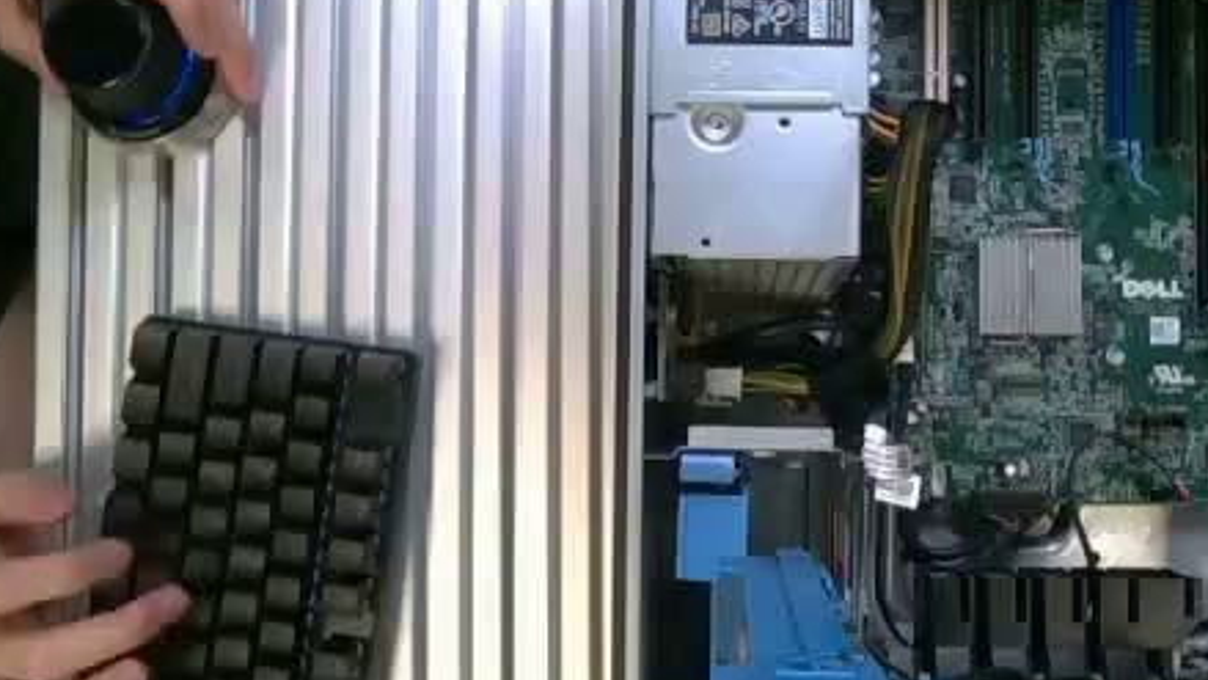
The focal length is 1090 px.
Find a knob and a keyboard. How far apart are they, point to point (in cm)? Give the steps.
Knob: at (130, 59), depth: about 43.4 cm
Keyboard: at (213, 637), depth: about 45.2 cm
Gap in the image plane: about 23.9 cm
Depth gap = 45.2 - 43.4 = 1.8 cm
Total distance = sqrt(gap in the image plane^2 + depth gap^2) = sqrt(23.9^2 + 1.8^2) = 24.0 cm
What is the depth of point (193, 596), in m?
0.450
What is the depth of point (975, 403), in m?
0.462
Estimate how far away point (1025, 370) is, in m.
0.462
